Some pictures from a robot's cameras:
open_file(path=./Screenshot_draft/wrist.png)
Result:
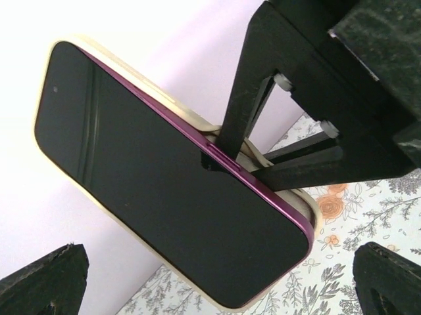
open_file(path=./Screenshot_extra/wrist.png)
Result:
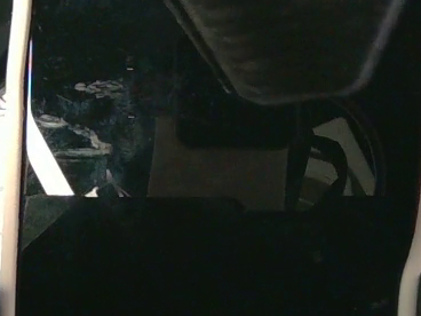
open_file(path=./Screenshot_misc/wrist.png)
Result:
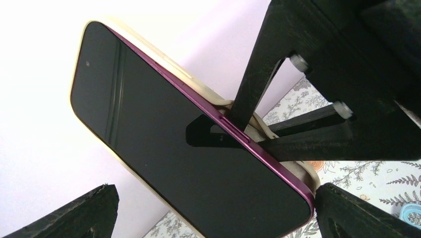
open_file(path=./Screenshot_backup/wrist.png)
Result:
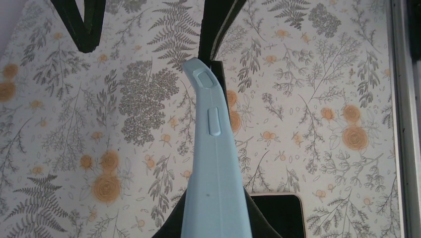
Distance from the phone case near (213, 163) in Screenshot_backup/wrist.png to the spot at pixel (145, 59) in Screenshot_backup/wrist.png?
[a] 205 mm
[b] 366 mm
[b]
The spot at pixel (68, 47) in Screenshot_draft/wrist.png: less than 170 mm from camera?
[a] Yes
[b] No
[a]
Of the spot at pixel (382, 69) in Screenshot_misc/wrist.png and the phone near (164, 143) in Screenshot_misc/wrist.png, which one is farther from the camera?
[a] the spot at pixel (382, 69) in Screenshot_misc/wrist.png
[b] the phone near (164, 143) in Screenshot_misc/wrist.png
[b]
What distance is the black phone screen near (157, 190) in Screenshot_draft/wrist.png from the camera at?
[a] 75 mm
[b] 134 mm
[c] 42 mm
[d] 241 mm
[b]
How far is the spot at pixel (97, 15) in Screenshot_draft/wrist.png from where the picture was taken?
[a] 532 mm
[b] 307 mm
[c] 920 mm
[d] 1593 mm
[b]
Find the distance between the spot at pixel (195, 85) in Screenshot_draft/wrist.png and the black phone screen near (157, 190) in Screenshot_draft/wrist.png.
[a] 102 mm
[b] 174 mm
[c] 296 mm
[c]
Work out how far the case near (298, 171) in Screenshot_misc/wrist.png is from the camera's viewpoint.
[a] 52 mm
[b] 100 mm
[b]
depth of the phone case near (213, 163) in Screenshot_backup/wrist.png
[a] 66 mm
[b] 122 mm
[a]
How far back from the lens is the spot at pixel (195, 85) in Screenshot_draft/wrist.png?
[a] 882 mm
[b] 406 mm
[b]
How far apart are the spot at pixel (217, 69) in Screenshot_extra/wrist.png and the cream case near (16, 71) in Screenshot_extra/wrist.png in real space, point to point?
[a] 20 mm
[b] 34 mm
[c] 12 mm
[b]
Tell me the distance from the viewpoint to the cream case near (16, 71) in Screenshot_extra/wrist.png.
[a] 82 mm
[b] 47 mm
[a]
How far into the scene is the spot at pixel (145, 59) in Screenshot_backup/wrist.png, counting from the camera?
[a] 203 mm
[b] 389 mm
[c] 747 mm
[b]
